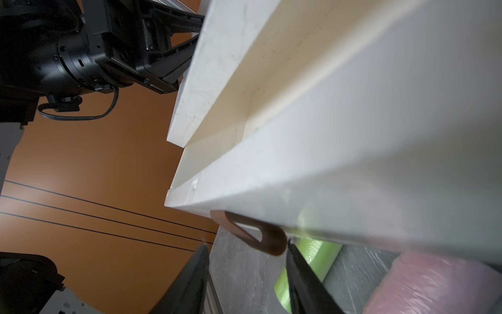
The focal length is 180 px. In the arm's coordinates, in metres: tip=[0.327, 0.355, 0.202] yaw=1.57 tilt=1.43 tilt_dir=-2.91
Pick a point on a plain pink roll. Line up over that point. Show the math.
Plain pink roll: at (429, 284)
Where the gripper would land: (394, 293)
Gap right in the image: about 0.027 m
Gap up in the image: about 0.001 m
Image right, in the arm's axes = (cos(yaw), sin(yaw)) = (cos(1.57), sin(1.57)) = (0.001, 1.000)
Image up, in the arm's axes = (-sin(yaw), cos(yaw)) = (-1.000, 0.001)
Move = gap right * image right + gap up * image up = 0.027 * (0.001, 1.000) + 0.001 * (-1.000, 0.001) = (-0.001, 0.027) m
Target = tip + move = (0.327, 0.355) + (-0.001, 0.027) = (0.326, 0.382) m
Length of the move = sqrt((-0.001)^2 + 0.027^2) = 0.027 m
Already lined up (within 0.02 m)? 0.027 >= 0.02, so no
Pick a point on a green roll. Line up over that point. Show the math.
Green roll: at (319, 252)
Where the gripper would land: (394, 293)
Gap right in the image: about -0.064 m
Gap up in the image: about 0.051 m
Image right, in the arm's axes = (cos(yaw), sin(yaw)) = (cos(1.57), sin(1.57)) = (0.001, 1.000)
Image up, in the arm's axes = (-sin(yaw), cos(yaw)) = (-1.000, 0.001)
Move = gap right * image right + gap up * image up = -0.064 * (0.001, 1.000) + 0.051 * (-1.000, 0.001) = (-0.051, -0.064) m
Target = tip + move = (0.327, 0.355) + (-0.051, -0.064) = (0.276, 0.291) m
Length of the move = sqrt((-0.051)^2 + (-0.064)^2) = 0.082 m
Already lined up (within 0.02 m)? 0.082 >= 0.02, so no
